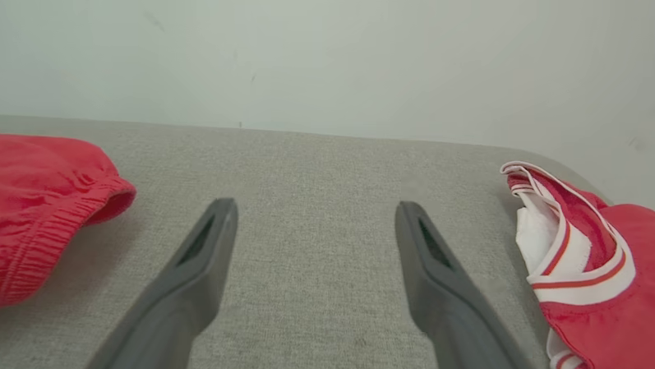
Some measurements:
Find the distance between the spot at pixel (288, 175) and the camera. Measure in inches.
13.8
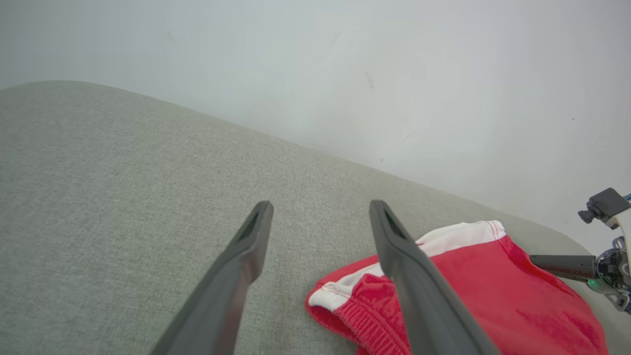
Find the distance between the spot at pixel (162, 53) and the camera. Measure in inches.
19.7
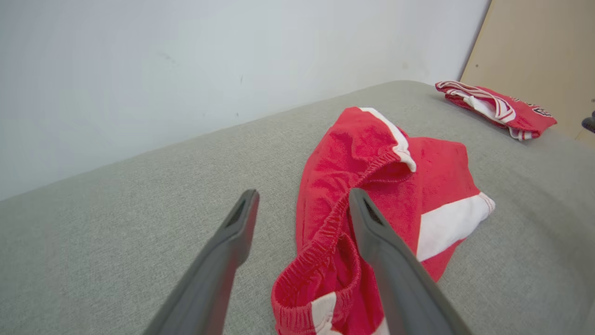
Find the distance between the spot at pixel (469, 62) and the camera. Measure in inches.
45.7
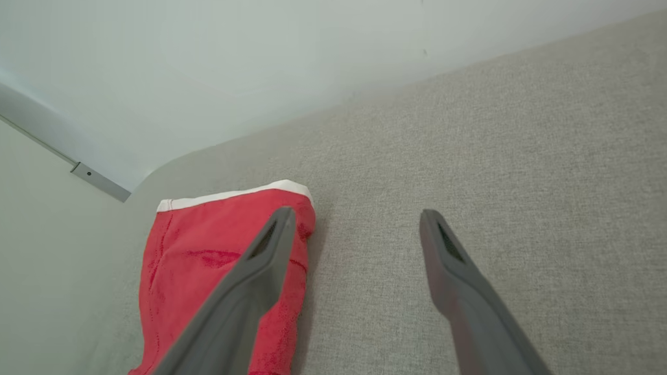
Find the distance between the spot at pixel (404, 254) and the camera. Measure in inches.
8.6
